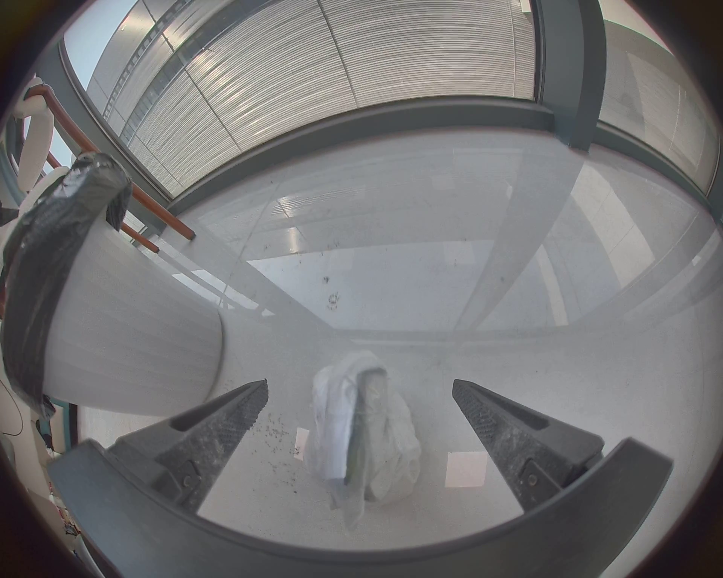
Distance between point [446, 364] and point [347, 344] please
[a] 8.8 cm
[b] 5.1 cm
Answer:
a
Which is more close to camera, point [487, 325] or point [472, 446]?
[a] point [472, 446]
[b] point [487, 325]
Answer:
a
Seen from the camera, which is farther off, point [217, 153] or point [446, 364]?
[a] point [446, 364]
[b] point [217, 153]
Answer:
b
What is the distance between point [472, 446] and point [217, 153], measured point to point?
[a] 245.1 cm
[b] 148.8 cm
[c] 403.9 cm
[d] 90.3 cm
Answer:
d
What's the camera depth reading for point [347, 344]?
[a] 74.5 cm
[b] 28.5 cm
[c] 46.1 cm
[d] 17.7 cm
Answer:
d
Depth check: which is nearer the camera, point [265, 351] or point [303, 408]?
[a] point [303, 408]
[b] point [265, 351]
Answer:
a
